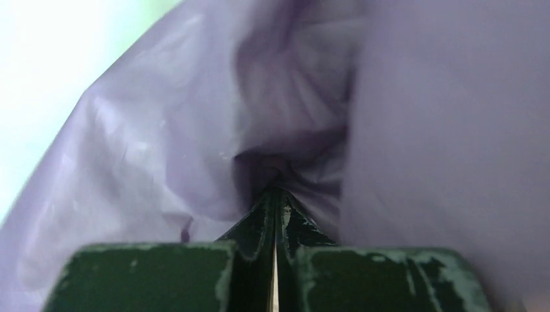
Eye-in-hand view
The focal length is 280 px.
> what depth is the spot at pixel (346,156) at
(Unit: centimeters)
15.4
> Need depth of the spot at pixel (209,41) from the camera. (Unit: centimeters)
13.9
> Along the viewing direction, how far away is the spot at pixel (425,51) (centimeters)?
14.4
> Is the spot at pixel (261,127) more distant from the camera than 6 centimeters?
Yep.
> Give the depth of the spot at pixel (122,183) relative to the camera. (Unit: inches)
5.9
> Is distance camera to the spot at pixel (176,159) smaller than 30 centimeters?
Yep.
